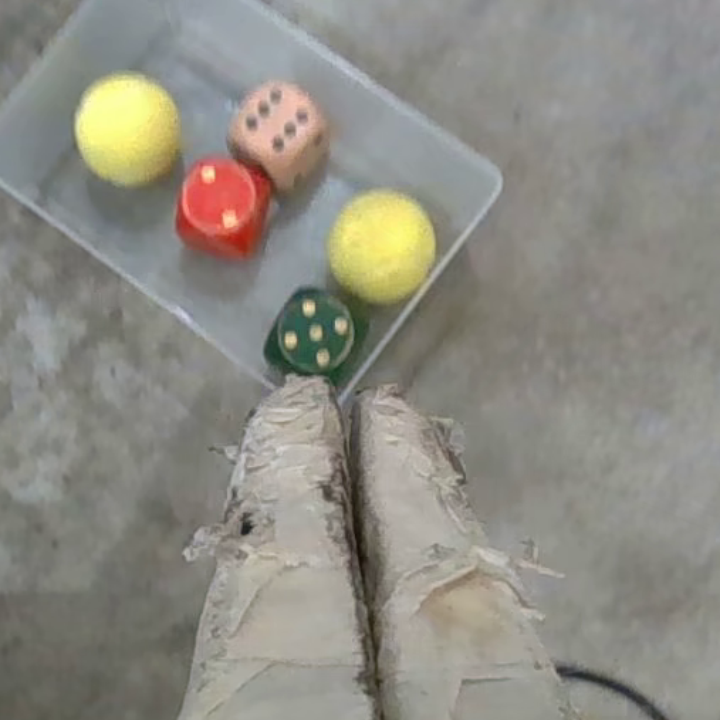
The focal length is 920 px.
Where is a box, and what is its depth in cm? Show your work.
Position in the image: (162, 26)
Endpoints: (146, 295), (326, 47)
Apparent span = sqrt((326 - 146)^2 + (295 - 47)^2) = 306 px
True span: about 18.7 cm
Distance from the camera = focal length * true span / apparent span = 920 * 18.7 / 306 = 56.2 cm
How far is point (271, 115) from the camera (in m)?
0.547
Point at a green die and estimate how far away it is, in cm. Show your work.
Position in the image: (317, 334)
Endpoints: (275, 320), (354, 352)
Apparent span = sqrt((354 - 275)^2 + (352 - 320)^2) = 85 px
True span: about 5.0 cm
Distance from the camera = focal length * true span / apparent span = 920 * 5.0 / 85 = 54.1 cm
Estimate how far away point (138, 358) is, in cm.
59.5
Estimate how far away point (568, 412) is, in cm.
57.6
